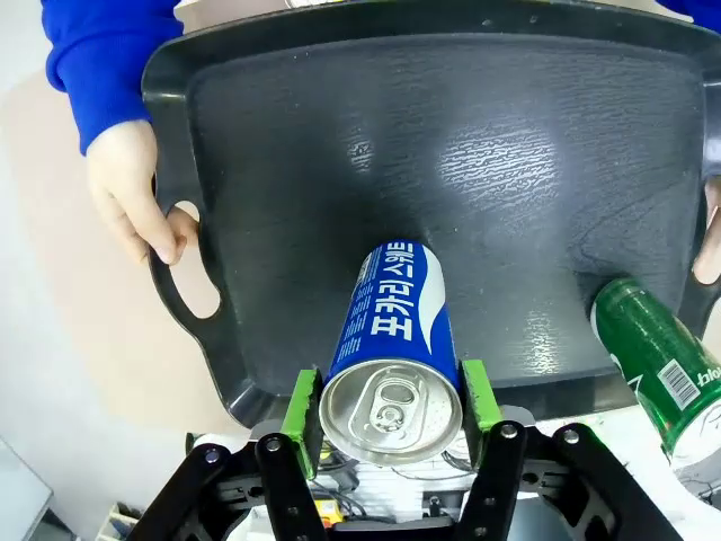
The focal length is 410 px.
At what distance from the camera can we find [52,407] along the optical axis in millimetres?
2046

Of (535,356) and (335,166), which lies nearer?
(335,166)

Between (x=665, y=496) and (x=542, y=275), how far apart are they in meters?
0.581

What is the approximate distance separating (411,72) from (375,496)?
0.912 m

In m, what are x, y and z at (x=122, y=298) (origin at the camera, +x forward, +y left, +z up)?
(0.497, 0.328, -0.031)

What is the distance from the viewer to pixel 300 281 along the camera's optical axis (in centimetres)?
30.8

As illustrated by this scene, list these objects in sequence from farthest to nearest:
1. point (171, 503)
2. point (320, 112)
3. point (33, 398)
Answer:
point (33, 398) → point (320, 112) → point (171, 503)

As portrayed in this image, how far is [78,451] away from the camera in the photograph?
88.69 inches

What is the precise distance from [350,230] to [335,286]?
0.153 feet

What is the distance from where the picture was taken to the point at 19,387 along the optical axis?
2.028 m

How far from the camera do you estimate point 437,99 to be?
0.789ft

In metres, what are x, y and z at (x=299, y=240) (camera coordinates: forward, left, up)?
(0.294, 0.044, 0.025)

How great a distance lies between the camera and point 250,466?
101 millimetres

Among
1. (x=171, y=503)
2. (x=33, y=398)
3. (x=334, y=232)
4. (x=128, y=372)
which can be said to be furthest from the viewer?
(x=33, y=398)

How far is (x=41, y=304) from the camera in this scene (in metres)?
1.644

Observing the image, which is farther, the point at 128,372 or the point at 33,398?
the point at 33,398

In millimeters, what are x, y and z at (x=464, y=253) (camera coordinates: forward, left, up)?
(281, -74, 16)

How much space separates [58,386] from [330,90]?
2.590 meters

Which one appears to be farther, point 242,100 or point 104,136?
point 242,100

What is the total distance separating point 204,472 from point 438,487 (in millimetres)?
895

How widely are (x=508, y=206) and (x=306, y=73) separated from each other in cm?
16.1

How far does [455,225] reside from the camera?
27.3 centimetres

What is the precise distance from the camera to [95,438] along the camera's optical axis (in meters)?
2.128
